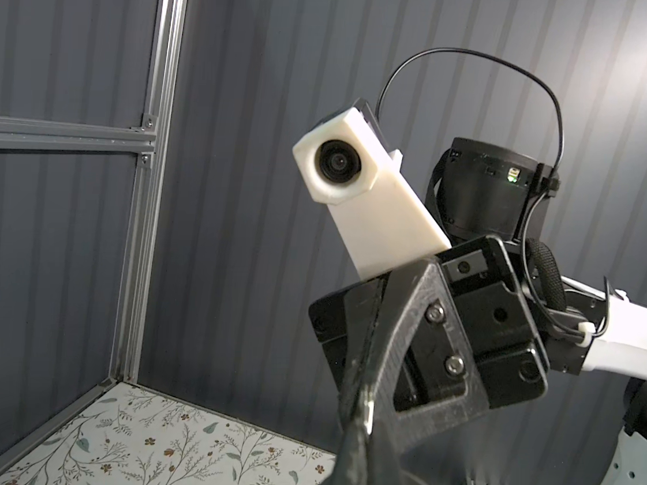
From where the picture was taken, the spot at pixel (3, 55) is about 0.48 m away.
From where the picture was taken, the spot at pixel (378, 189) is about 0.18 m away.
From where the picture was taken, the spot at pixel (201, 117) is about 0.73 m away.
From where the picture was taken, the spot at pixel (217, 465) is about 0.69 m away.
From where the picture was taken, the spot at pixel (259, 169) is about 0.72 m away.
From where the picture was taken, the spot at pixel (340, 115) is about 0.17 m away.
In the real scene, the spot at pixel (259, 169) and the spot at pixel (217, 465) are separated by 0.48 m, point to point.
